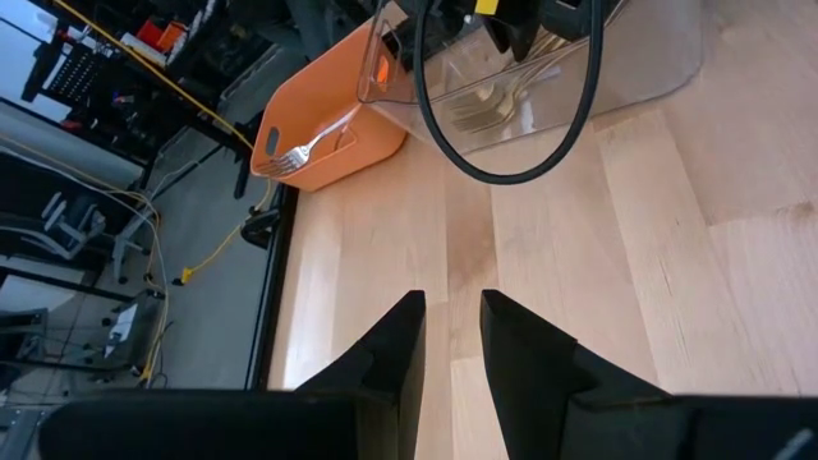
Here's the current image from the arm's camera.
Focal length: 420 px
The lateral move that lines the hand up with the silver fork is 16.2 cm to the left.
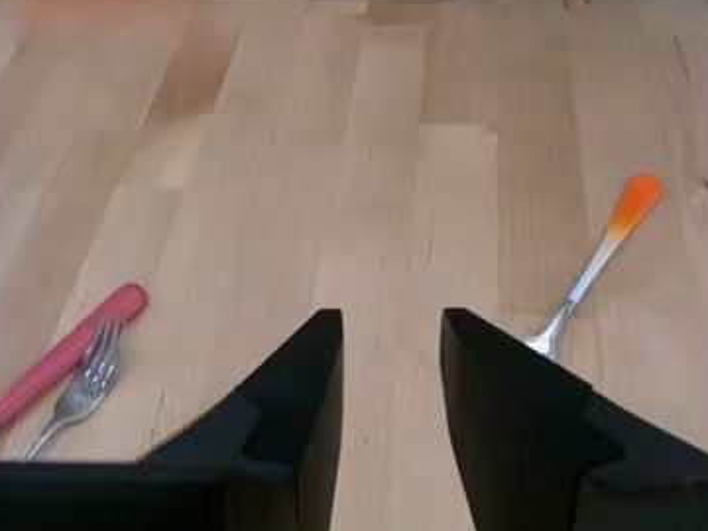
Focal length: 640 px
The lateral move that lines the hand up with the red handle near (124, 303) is 12.2 cm to the left.
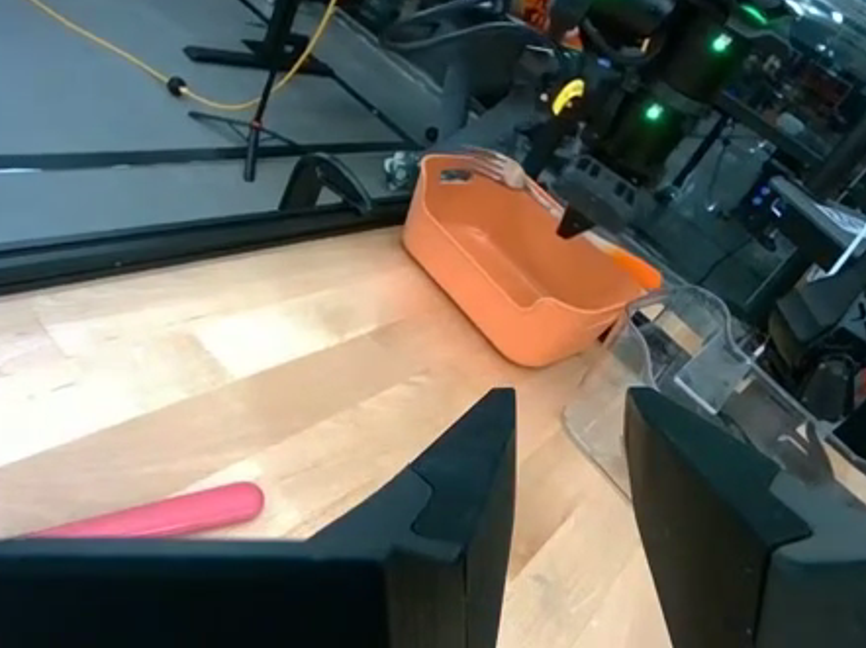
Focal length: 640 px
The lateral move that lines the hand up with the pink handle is 14.7 cm to the left.
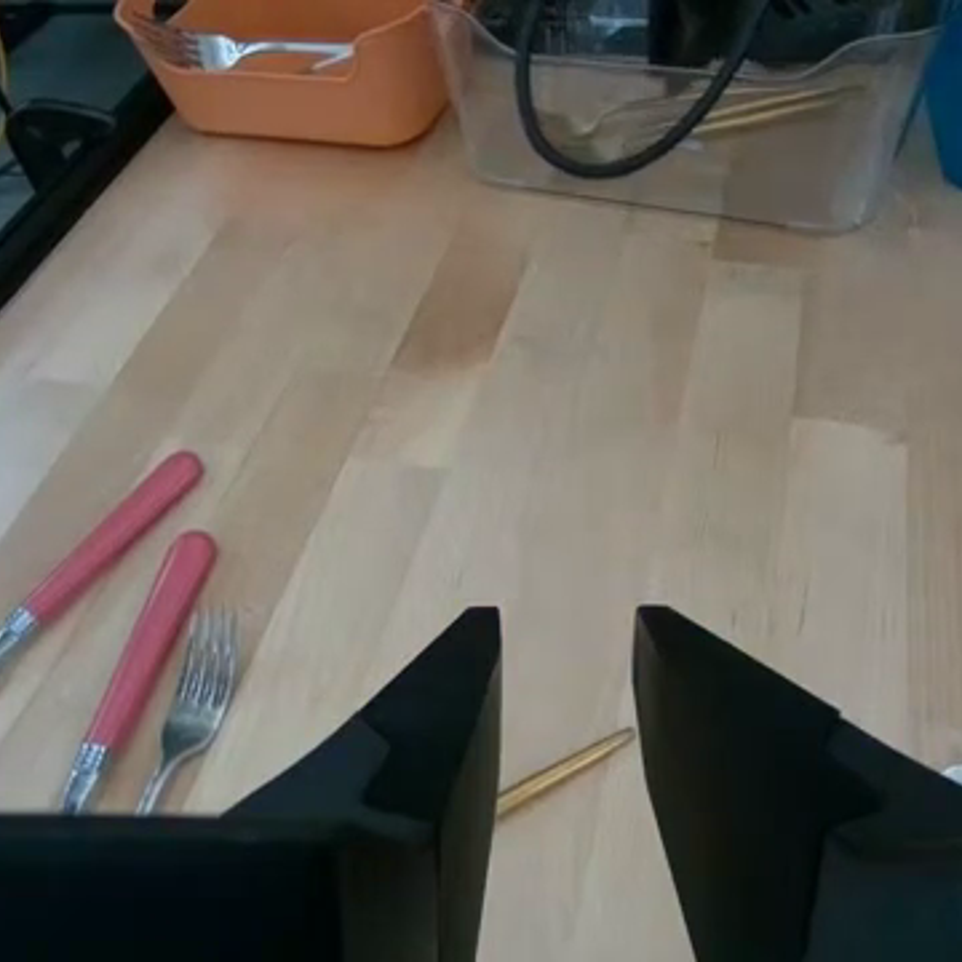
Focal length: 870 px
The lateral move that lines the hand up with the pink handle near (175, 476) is 14.9 cm to the left.
